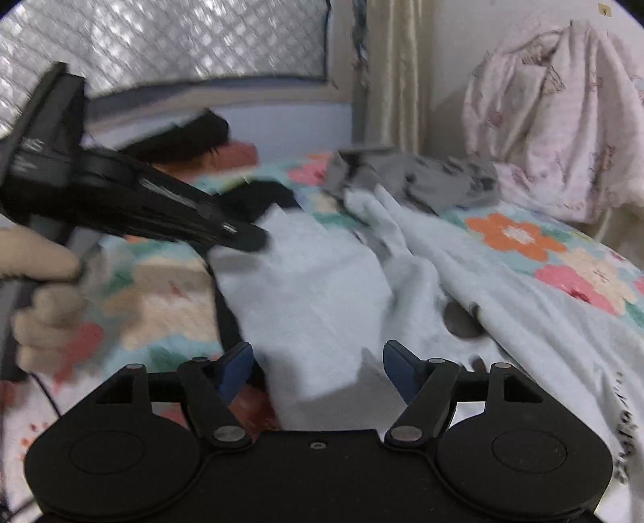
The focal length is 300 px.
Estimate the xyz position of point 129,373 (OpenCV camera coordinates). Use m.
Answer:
(-0.059, 0.030, 0.077)

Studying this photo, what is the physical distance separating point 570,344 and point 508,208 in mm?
408

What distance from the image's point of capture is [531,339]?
23.1 cm

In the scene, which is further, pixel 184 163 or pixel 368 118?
pixel 368 118

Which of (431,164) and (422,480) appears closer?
(422,480)

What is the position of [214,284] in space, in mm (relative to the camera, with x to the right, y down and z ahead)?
(-110, 7, 305)

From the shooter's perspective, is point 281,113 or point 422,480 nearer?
point 422,480

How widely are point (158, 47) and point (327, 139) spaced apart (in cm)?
80.1

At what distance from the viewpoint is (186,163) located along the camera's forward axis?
651mm

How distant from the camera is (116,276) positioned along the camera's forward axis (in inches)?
12.57

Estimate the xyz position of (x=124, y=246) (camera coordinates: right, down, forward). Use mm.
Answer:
(-297, -47, 388)

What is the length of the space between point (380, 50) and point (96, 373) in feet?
4.048

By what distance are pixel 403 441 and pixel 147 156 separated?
2.456ft

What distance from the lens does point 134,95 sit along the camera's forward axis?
0.677m

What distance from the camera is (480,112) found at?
73.2 cm

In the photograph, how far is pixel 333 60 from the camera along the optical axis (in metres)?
1.002

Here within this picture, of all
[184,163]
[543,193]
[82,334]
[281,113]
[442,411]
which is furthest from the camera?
[281,113]

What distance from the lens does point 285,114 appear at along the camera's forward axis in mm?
1030

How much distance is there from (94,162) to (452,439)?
0.507ft

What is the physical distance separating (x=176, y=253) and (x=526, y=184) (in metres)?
0.688

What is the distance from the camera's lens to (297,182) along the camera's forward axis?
61.5 cm

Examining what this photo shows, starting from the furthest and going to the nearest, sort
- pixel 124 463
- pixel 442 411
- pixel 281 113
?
pixel 281 113 → pixel 442 411 → pixel 124 463

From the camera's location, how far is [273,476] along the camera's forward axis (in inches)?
1.78
